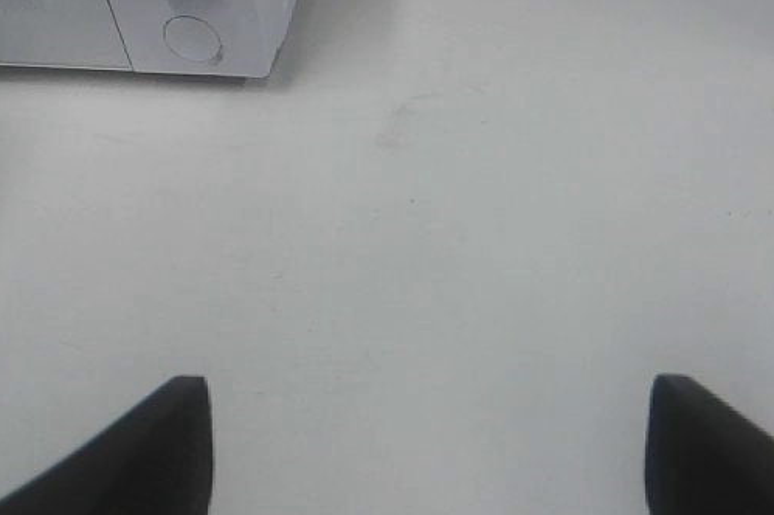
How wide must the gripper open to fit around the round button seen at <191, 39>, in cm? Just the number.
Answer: 3.5
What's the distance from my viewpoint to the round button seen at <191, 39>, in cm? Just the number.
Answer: 49.9
